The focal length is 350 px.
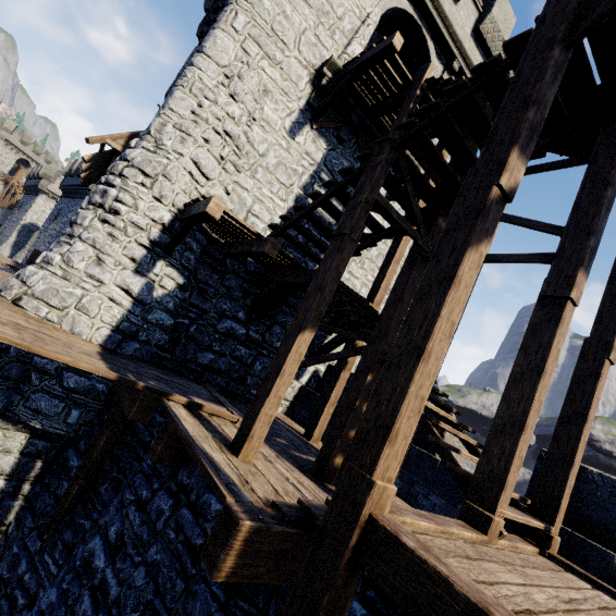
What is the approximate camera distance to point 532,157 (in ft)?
17.7

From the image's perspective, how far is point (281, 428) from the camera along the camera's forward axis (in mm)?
8156

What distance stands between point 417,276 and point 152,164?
19.8 ft

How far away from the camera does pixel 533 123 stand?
309 centimetres

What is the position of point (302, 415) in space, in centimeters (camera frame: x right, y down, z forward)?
(-18, 318, 1030)

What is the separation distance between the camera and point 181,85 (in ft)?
26.6

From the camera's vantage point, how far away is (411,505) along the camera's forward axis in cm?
686

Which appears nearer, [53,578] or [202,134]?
[53,578]

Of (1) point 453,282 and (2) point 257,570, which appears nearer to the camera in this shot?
(1) point 453,282

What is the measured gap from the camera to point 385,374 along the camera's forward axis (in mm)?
2836

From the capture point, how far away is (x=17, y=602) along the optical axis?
17.2 feet

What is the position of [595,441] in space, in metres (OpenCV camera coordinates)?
(54.16, 25.14, 66.33)

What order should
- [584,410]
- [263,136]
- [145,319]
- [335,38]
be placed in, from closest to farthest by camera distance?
[584,410] → [145,319] → [263,136] → [335,38]

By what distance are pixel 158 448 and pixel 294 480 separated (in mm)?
1877

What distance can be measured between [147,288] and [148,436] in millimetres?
3113

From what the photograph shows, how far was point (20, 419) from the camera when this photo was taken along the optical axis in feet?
20.5

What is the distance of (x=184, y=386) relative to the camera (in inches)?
273

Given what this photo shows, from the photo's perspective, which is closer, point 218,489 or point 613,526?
point 218,489

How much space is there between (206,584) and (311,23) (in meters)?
12.5

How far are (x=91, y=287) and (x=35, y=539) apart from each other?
14.5ft

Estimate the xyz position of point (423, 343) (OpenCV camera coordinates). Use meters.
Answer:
(0.90, 0.28, 2.72)

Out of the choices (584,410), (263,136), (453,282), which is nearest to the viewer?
(453,282)

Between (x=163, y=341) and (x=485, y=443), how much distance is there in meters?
6.83
